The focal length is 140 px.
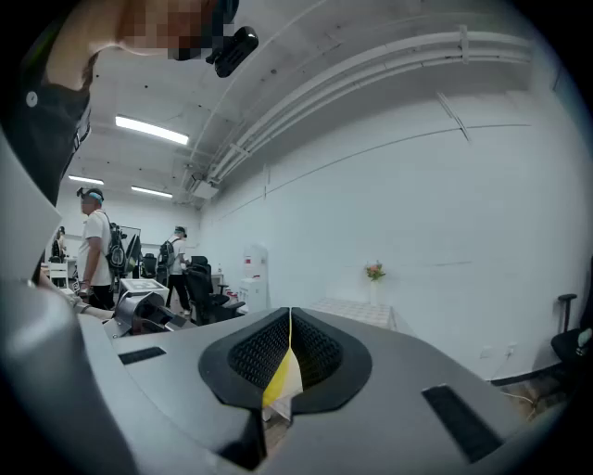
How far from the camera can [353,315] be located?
2.683 ft

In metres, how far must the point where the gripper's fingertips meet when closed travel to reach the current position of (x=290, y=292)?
1.66

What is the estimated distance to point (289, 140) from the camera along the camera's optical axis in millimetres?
1942

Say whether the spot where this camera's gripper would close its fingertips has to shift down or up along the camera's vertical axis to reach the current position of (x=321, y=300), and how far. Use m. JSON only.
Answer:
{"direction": "down", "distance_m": 0.520}

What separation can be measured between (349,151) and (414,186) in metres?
0.74

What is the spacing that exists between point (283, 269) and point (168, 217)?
568.5 cm

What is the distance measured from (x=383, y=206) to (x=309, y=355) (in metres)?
1.24

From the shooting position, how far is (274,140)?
222.1 centimetres

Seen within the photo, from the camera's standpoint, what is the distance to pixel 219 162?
8.269ft

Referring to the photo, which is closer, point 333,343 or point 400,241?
point 333,343

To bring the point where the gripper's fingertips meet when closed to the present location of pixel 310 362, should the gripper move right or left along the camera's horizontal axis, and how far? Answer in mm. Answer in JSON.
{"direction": "right", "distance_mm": 19}

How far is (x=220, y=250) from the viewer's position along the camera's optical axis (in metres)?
3.36

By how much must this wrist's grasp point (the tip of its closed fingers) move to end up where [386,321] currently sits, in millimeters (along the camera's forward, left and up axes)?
(566, -560, -441)

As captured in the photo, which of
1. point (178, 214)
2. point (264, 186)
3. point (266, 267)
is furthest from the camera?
point (178, 214)

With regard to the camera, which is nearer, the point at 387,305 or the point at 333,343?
the point at 333,343

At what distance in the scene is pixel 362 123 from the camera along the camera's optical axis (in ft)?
3.82

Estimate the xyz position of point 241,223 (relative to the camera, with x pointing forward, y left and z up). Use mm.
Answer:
(2678, 1045, 305)

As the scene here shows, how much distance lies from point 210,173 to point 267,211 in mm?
1872

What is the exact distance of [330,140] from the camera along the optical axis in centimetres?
143.3

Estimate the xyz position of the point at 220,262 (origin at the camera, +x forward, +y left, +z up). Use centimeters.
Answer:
(328.8, 184.5, -59.7)

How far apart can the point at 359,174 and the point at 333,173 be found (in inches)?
11.83

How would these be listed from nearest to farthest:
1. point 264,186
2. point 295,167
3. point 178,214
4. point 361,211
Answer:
point 361,211 → point 295,167 → point 264,186 → point 178,214

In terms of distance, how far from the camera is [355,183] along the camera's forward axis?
120.8 cm

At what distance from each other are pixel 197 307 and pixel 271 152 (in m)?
2.51

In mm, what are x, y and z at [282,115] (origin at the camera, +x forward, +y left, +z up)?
(1374, 143, 1491)

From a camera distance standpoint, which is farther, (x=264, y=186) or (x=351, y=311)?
(x=264, y=186)

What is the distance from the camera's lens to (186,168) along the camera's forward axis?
238.9 centimetres
